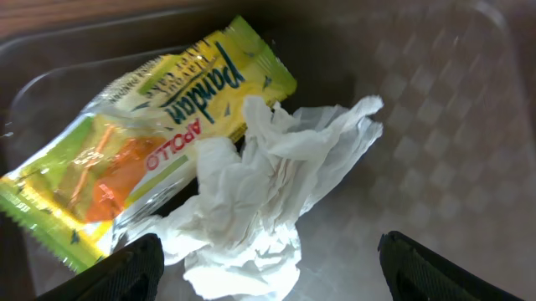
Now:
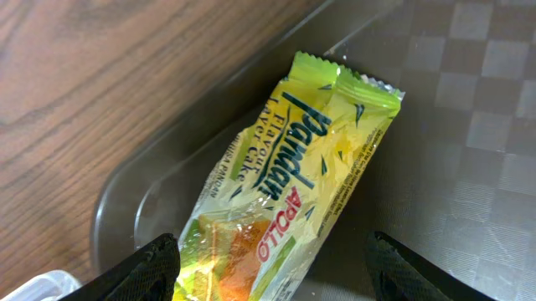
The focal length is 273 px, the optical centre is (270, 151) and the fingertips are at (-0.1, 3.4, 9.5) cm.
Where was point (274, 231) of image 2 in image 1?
[168, 148]
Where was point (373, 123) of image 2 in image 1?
[274, 93]
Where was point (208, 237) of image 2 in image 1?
[97, 137]
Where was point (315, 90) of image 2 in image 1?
[240, 52]
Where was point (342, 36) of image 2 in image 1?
[279, 25]
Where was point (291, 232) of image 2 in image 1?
[184, 151]
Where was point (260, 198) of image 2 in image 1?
[164, 118]
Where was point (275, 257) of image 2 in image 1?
[164, 169]
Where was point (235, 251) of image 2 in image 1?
[121, 157]
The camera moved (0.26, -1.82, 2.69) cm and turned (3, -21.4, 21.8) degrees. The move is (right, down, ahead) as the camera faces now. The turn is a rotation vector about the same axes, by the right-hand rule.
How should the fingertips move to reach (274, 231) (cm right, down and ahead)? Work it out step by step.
Match in image 1: (168, 148)
Lens distortion: small
Corrected for the turn = (168, 148) rotated by (-3, 21.4, -21.8) degrees = (280, 179)
Parallax in y = 179 - 231 = -52 px
Pixels from centre = 179 - 151 = 28 px
Depth = (focal length * move down - pixels from centre * move ahead) / parallax = (273 * (-1.82) - 28 * 2.69) / (-52) = (-496.86 - 75.32) / (-52) = -572.18 / (-52) = 11.0 cm
Right of the camera = (x - centre x) * depth / focal length = (274 - 270) * 11.0 / 273 = 0.2 cm
Down from the camera = (y - centre y) * depth / focal length = (231 - 151) * 11.0 / 273 = 3.2 cm
Offset = (right, down, depth) - fingertips = (0.2, 3.2, 11.0) - (-0.1, 3.4, 9.5) = (0.3, -0.2, 1.5) cm
If I closed now, would that point be between the fingertips? maybe
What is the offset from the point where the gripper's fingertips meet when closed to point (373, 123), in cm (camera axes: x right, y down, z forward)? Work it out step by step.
Match in image 1: (274, 93)
Lens distortion: small
Corrected for the turn = (274, 93) rotated by (-3, 21.4, -21.8) degrees = (357, 87)
Parallax in y = 87 - 123 = -36 px
Pixels from centre = 87 - 151 = -64 px
Depth = (focal length * move down - pixels from centre * move ahead) / parallax = (273 * (-1.82) - (-64) * 2.69) / (-36) = (-496.86 - (-172.16)) / (-36) = -324.7 / (-36) = 9.0 cm
Right of the camera = (x - centre x) * depth / focal length = (373 - 270) * 9.0 / 273 = 3.4 cm
Down from the camera = (y - centre y) * depth / focal length = (123 - 151) * 9.0 / 273 = -0.9 cm
Offset = (right, down, depth) - fingertips = (3.4, -0.9, 9.0) - (-0.1, 3.4, 9.5) = (3.5, -4.3, -0.5) cm
If I closed now, would that point be between the fingertips? no
